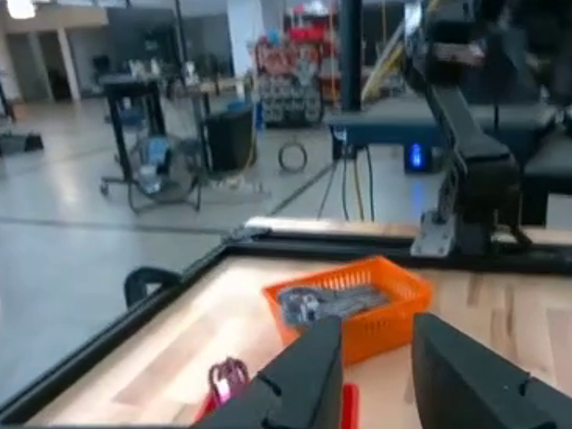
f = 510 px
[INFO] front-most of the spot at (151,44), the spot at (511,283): the spot at (511,283)
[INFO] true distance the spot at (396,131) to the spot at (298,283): 56 cm
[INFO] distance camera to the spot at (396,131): 101 cm
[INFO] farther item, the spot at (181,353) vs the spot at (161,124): the spot at (161,124)
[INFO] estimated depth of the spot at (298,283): 55 cm
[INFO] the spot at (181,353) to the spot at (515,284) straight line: 41 cm
